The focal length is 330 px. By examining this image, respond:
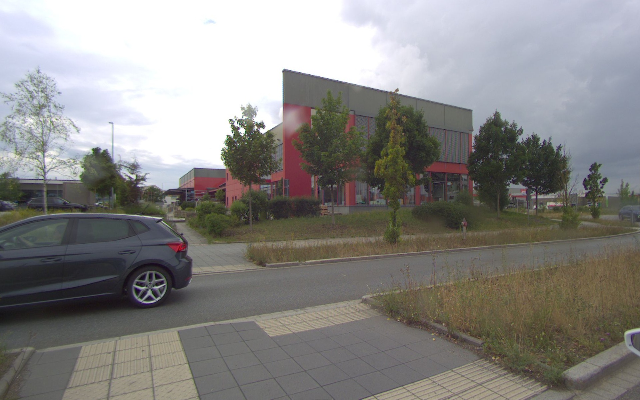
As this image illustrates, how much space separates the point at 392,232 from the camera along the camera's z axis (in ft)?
43.3

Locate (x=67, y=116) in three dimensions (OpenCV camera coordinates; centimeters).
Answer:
(-1092, -355, 1405)

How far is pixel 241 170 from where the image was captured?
658 inches

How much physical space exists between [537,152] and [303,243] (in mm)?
29838

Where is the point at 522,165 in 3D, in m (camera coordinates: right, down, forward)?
(19.99, -3.50, 32.73)

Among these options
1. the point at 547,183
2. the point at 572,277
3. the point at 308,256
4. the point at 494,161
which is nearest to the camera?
the point at 572,277

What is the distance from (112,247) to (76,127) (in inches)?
484

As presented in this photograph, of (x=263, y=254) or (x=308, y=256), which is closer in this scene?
(x=263, y=254)

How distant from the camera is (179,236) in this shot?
17.4ft

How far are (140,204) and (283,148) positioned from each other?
35.7 ft

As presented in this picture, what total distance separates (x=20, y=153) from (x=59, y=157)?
1.94m

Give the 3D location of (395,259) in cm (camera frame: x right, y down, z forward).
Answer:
(221, 167, 992)

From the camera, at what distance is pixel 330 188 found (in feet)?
65.9

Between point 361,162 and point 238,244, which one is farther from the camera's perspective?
point 361,162

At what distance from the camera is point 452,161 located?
36.4m

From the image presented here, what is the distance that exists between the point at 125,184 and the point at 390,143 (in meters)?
17.4

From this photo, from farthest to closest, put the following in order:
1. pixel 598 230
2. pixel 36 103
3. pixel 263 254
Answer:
pixel 598 230
pixel 36 103
pixel 263 254

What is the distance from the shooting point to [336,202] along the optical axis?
3090cm

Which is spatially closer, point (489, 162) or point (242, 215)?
point (242, 215)

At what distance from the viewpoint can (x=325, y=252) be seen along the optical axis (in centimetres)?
1044

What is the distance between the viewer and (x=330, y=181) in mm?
19707

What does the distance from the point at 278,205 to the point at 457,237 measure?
12672 millimetres

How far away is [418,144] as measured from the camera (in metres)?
20.4
